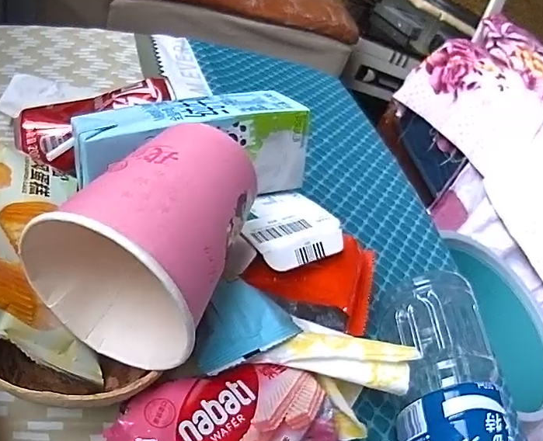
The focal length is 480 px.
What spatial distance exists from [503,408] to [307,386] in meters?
0.115

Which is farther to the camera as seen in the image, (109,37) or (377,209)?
(109,37)

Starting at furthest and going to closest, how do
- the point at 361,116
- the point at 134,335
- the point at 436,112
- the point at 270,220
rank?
the point at 436,112 → the point at 361,116 → the point at 270,220 → the point at 134,335

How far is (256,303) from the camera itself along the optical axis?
219 mm

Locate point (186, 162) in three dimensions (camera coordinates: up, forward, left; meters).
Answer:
(0.022, 0.177, 0.031)

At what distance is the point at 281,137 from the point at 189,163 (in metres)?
0.095

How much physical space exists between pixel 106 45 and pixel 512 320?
573 millimetres

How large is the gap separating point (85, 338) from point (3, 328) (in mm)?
36

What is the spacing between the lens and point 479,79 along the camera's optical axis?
31.51 inches

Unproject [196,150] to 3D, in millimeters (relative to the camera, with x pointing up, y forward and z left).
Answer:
(28, 186, 29)

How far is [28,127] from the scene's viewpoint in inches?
9.80

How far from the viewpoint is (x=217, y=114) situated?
23.8cm

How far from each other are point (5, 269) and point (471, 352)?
237 millimetres

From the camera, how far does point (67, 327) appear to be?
0.586ft

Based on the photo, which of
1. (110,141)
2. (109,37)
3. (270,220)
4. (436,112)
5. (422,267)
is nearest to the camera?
(110,141)

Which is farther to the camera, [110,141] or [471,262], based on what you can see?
[471,262]

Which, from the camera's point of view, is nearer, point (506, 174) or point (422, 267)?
point (422, 267)

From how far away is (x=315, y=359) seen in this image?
0.216m

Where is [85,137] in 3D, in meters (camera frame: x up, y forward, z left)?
(0.041, 0.209, 0.084)

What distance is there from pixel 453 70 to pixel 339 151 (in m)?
0.559

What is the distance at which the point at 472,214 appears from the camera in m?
0.736

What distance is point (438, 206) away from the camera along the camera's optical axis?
2.858ft

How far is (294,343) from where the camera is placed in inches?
8.60
